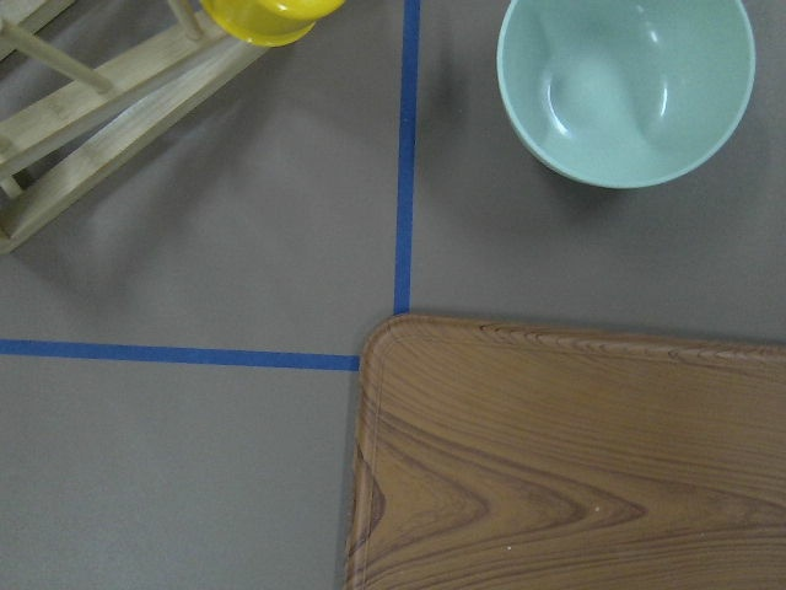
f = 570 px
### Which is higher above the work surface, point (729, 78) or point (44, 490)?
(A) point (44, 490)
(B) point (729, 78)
B

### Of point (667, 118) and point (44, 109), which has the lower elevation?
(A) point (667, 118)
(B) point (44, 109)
A

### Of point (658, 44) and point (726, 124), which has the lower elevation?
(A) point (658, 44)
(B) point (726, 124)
A

